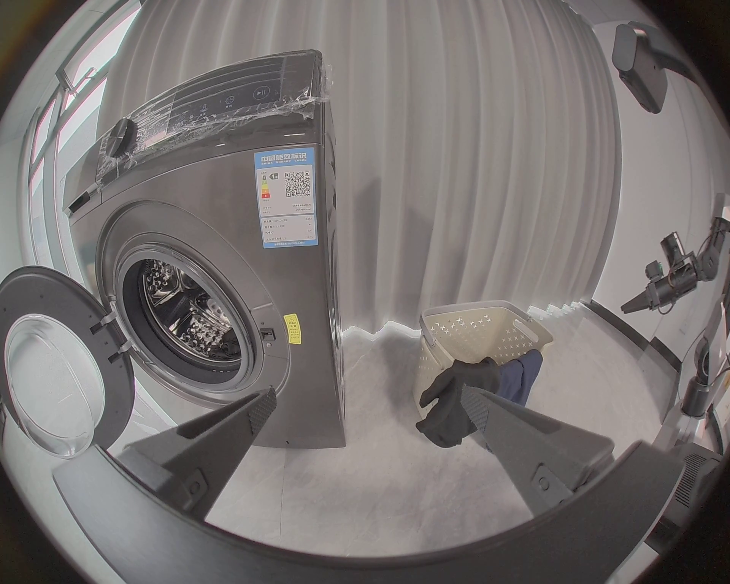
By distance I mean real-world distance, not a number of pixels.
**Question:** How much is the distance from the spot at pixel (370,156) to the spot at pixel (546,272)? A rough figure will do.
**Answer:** ~129 cm

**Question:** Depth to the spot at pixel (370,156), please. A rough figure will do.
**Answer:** ~63 cm

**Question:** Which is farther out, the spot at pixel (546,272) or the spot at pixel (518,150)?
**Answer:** the spot at pixel (546,272)

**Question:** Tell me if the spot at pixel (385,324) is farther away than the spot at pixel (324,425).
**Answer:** yes

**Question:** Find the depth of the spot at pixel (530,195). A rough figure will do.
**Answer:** ~74 cm

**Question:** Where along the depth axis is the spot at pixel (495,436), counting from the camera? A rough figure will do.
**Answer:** ~6 cm

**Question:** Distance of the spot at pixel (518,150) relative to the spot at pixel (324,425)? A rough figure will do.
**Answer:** ~126 cm

